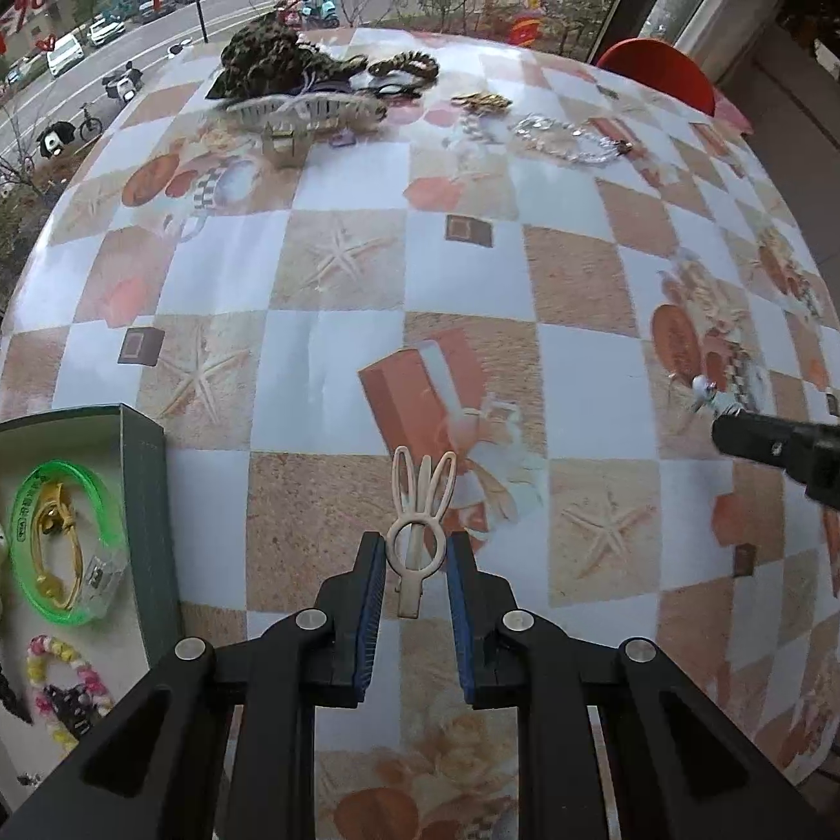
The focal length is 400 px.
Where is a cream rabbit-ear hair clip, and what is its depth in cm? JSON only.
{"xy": [417, 524], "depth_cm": 13.2}
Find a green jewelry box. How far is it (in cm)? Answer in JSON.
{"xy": [144, 478], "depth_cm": 12.8}
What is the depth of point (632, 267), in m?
0.199
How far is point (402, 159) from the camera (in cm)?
19.7
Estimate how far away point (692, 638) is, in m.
0.159
